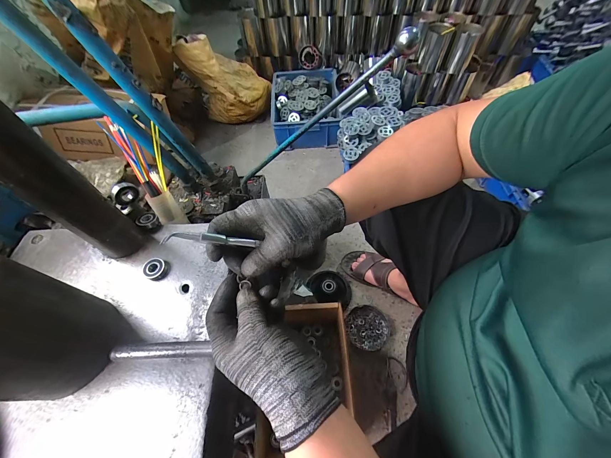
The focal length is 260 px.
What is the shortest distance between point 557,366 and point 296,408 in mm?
217

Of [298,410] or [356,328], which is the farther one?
[356,328]

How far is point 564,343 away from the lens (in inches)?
8.40

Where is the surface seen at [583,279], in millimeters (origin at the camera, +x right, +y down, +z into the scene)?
(210, 38, 199)

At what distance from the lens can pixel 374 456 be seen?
23.7cm

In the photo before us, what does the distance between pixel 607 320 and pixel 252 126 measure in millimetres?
1362

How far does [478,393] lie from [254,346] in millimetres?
225

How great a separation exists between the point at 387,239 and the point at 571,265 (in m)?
0.29

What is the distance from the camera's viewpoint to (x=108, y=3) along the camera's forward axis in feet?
2.28

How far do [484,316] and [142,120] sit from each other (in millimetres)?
626

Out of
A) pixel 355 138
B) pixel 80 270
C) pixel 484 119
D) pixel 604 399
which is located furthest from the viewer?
pixel 355 138

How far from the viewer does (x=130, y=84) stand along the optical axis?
1.273 feet

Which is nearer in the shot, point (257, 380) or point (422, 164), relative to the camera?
point (257, 380)

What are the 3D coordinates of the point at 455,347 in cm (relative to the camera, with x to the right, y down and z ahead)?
(17.2, 13.7, 30.5)

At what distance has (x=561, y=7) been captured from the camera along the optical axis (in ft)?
4.14

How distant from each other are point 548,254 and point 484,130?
15.9 cm

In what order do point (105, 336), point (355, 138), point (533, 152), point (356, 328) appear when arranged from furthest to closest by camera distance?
point (355, 138)
point (356, 328)
point (105, 336)
point (533, 152)

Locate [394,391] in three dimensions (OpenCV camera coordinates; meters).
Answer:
(0.236, 0.432, 0.703)

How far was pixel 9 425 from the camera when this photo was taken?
1.062ft

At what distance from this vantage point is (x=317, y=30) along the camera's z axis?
51.90 inches

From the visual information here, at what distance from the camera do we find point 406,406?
2.250ft

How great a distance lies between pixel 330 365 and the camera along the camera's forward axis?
0.71 metres

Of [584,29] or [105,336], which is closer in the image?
[105,336]
